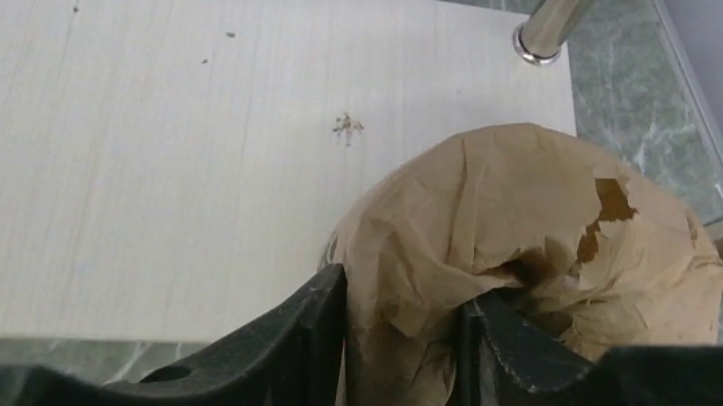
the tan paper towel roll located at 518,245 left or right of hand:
right
